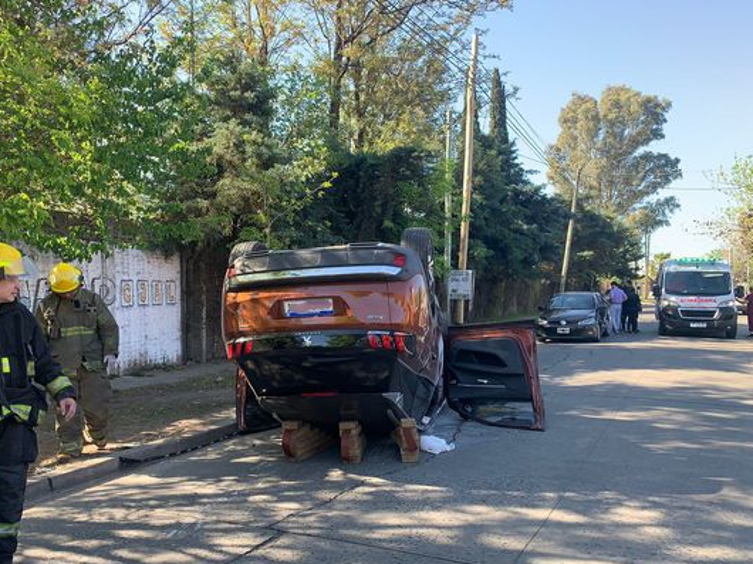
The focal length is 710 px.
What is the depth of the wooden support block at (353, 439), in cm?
636.7
